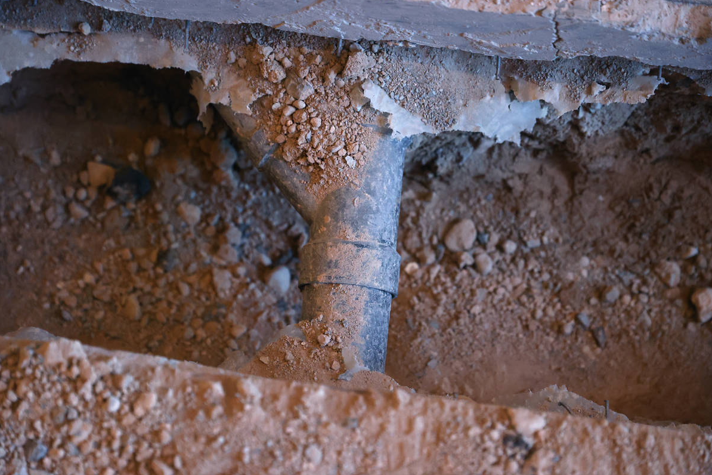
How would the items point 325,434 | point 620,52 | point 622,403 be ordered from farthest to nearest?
1. point 622,403
2. point 620,52
3. point 325,434

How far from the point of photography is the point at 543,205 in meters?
2.40

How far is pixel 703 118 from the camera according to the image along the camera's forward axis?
2037 millimetres

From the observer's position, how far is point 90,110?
228cm

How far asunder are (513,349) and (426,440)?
1087 millimetres

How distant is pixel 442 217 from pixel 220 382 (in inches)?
54.0

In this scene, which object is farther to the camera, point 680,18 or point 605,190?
point 605,190

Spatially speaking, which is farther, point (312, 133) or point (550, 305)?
point (550, 305)

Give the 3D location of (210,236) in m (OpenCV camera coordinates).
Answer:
(-0.58, 0.00, 2.37)

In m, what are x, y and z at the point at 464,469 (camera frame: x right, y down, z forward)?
(0.24, 0.50, 1.30)

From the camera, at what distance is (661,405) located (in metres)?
2.10

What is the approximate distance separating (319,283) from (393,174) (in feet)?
1.31

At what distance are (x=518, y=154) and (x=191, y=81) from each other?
1.26m

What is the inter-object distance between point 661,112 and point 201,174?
1717 millimetres

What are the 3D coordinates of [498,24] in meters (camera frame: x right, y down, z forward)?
(0.36, -0.54, 1.50)

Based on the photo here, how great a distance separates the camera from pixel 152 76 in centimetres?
228

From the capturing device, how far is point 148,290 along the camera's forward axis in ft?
7.50

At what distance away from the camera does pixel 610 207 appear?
7.72 feet

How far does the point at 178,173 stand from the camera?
2367 mm

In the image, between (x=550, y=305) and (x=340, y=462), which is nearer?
(x=340, y=462)

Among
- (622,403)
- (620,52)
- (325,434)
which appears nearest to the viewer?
(325,434)

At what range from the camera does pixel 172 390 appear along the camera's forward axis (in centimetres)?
128

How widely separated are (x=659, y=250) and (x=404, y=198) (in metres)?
1.01
